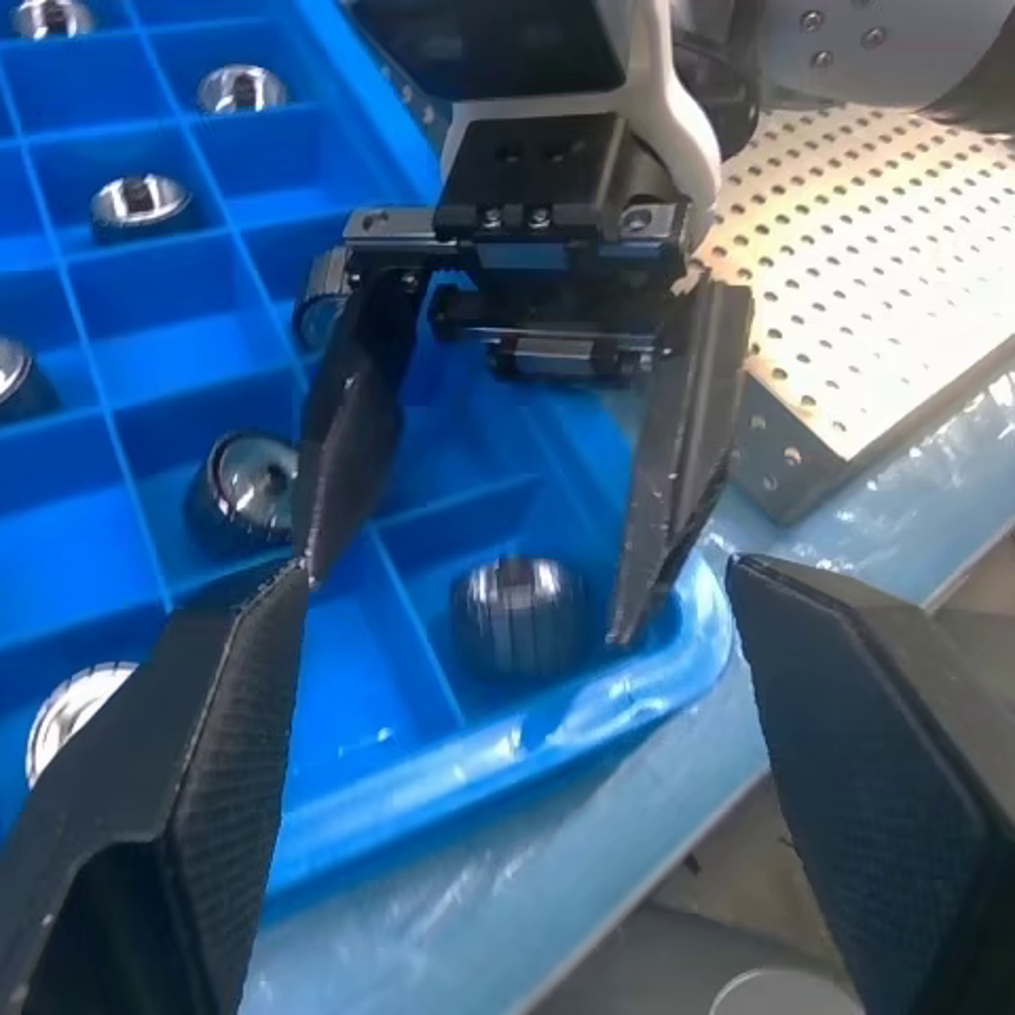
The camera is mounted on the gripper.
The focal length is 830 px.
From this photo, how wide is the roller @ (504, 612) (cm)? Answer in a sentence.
Side to side, the width of the roller @ (504, 612) is about 3.3 centimetres.
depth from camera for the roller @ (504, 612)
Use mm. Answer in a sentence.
The roller @ (504, 612) is at a depth of 203 millimetres.
